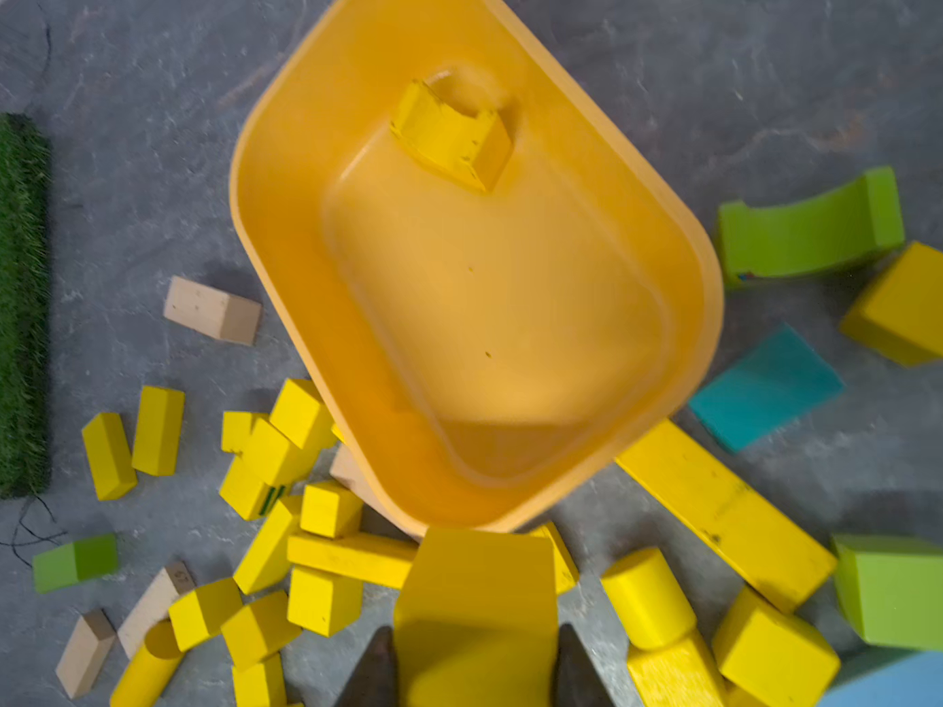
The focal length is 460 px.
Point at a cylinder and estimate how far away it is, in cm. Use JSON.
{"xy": [648, 596], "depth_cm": 19.3}
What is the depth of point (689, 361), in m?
0.157
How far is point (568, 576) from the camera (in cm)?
21.9
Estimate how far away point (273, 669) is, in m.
0.295
